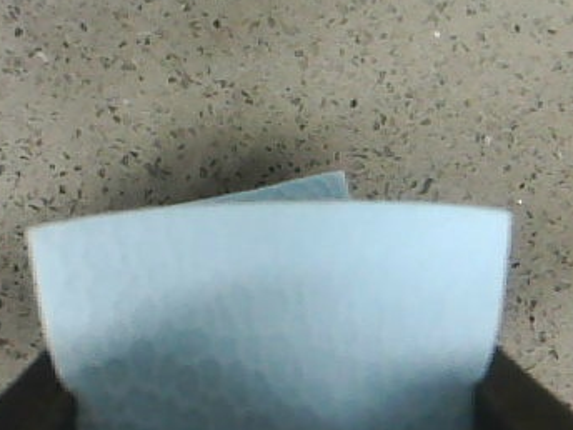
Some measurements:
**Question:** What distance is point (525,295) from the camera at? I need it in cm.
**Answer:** 24.0 cm

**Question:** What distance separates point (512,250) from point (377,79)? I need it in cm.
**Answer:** 6.4 cm

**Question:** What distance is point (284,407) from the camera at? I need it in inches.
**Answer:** 3.8 in

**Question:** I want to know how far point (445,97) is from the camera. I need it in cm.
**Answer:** 24.5 cm

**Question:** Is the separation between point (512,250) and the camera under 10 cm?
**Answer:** no

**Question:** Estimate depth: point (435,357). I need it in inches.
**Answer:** 3.9 in

